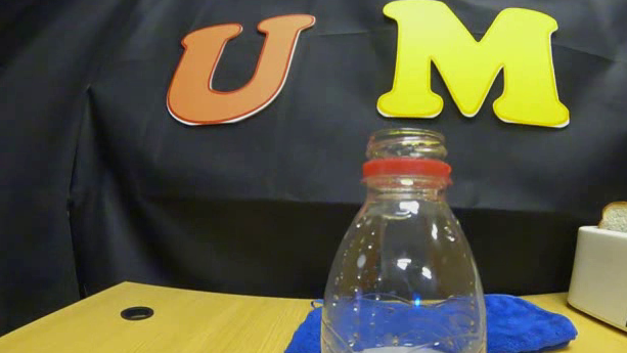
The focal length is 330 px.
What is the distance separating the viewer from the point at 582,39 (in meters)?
0.427

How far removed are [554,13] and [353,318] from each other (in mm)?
727

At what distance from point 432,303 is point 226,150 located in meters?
0.486

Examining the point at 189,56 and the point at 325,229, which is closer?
the point at 325,229

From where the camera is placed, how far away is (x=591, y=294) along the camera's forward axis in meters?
0.309

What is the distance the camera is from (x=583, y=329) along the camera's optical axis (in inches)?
10.55

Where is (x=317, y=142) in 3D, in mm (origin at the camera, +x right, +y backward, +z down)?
(5, -500, -59)

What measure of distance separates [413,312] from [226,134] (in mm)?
498

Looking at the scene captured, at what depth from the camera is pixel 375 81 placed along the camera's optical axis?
0.507m

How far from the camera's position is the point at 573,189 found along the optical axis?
16.00 inches

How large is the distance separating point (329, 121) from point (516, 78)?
324 millimetres

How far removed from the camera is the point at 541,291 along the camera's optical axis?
42.2 centimetres

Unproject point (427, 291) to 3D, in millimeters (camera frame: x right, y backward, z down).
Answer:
(31, -81, 36)

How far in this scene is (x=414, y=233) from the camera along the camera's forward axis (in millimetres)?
89

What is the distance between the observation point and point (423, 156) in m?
0.093

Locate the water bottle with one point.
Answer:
(404, 339)

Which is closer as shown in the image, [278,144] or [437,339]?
[437,339]

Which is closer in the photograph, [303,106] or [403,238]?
[403,238]
